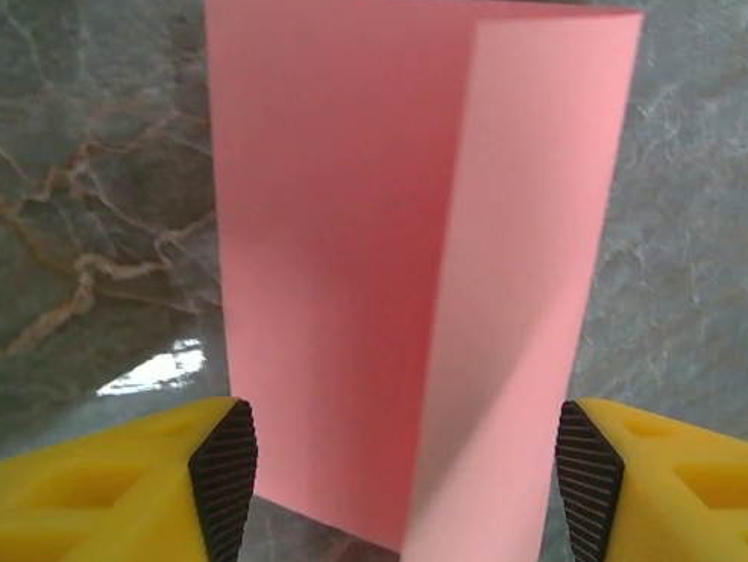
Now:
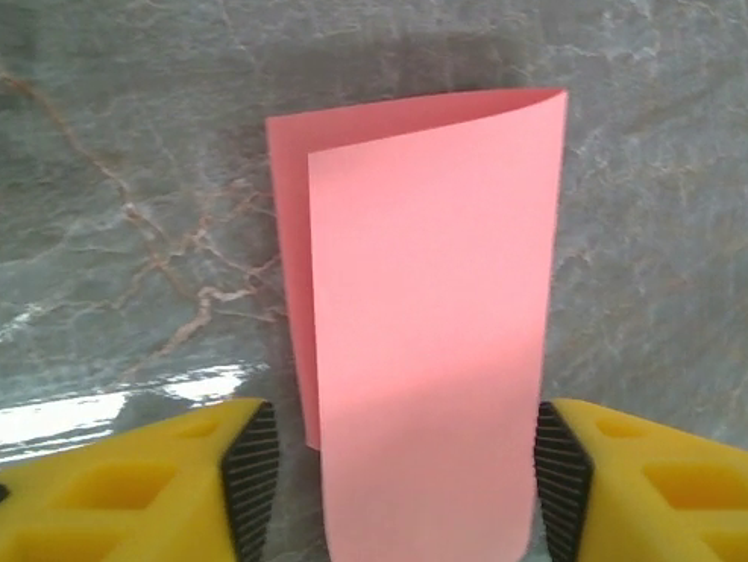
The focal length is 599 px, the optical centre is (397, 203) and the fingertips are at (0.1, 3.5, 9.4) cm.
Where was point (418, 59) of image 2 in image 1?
out of view
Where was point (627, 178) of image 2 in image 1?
[697, 155]
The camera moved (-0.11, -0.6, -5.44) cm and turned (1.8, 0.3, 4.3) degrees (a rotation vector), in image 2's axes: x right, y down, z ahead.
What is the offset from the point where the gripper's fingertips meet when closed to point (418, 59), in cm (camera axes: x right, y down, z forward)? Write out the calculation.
In image 1: out of view, so can't triangulate
Depth: about 17.1 cm
Right of the camera = (x - centre x) * depth / focal length = (418 - 397) * 17.1 / 599 = 0.6 cm
Down from the camera = (y - centre y) * depth / focal length = (59 - 203) * 17.1 / 599 = -4.1 cm
From the fingertips = (right, down, depth) - fingertips = (0.6, -4.1, 17.1) - (0.1, 3.5, 9.4) = (0.5, -7.6, 7.7) cm
Would closing now pinch that exact spot? no
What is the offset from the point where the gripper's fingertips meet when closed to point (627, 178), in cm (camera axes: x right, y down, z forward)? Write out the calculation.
In image 1: (697, 155)
Lens distortion: small
Without the rotation = (697, 155) rotated by (-1.8, -0.3, -4.3) degrees = (689, 152)
Disparity in x = 689 - 627 = 62 px
Pixels from centre = 689 - 397 = 292 px
Depth = (focal length * move right - pixels from centre * move ahead) / disparity = (599 * (-0.11) - 292 * (-5.44)) / 62 = (-65.89 - (-1588.48)) / 62 = 1522.59 / 62 = 24.6 cm
Right of the camera = (x - centre x) * depth / focal length = (627 - 397) * 24.6 / 599 = 9.4 cm
Down from the camera = (y - centre y) * depth / focal length = (178 - 203) * 24.6 / 599 = -1.0 cm
From the fingertips = (right, down, depth) - fingertips = (9.4, -1.0, 24.6) - (0.1, 3.5, 9.4) = (9.3, -4.5, 15.2) cm
Would closing now pinch that exact spot? no
